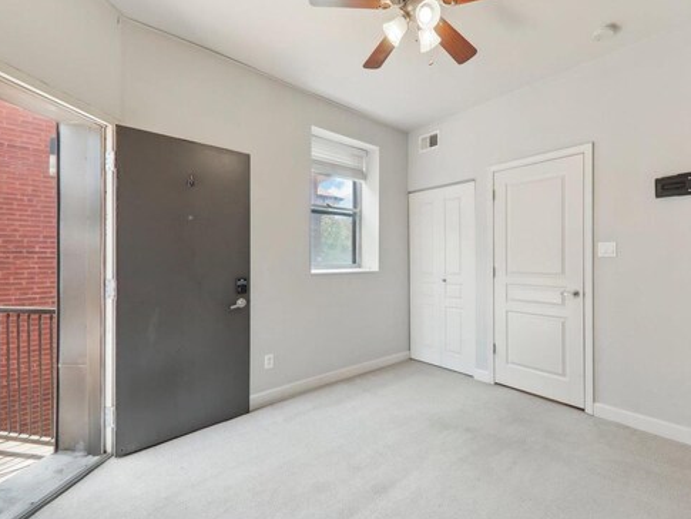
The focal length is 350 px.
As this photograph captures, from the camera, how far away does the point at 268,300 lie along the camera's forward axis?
3.20 m

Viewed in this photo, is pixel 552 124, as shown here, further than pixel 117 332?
Yes

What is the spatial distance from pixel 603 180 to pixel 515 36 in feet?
4.26

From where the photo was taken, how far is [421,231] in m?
4.23

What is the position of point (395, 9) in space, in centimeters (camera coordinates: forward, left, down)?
(218, -33, -157)

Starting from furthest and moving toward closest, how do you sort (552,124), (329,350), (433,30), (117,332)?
(329,350)
(552,124)
(117,332)
(433,30)

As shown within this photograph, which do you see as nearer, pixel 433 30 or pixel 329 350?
pixel 433 30

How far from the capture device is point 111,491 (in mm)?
2110

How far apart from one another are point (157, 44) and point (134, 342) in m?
2.05

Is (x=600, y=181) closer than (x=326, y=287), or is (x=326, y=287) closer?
(x=600, y=181)

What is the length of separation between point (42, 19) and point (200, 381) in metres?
2.30

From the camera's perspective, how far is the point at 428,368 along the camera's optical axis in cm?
399

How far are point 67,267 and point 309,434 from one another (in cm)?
194

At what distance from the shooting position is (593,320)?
2.66 meters

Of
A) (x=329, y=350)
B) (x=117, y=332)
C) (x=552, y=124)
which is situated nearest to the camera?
(x=117, y=332)

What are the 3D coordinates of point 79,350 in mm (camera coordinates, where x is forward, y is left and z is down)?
(2455, 1658, 572)

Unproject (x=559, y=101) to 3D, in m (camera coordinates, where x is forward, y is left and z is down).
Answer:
(2.86, -1.87, -1.36)

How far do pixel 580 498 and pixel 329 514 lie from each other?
1314 mm

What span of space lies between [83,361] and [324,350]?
186cm

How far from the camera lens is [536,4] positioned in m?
2.06

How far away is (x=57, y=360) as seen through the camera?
2.48 m

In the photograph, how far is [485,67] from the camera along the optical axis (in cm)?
281

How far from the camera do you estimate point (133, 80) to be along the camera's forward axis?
8.31ft
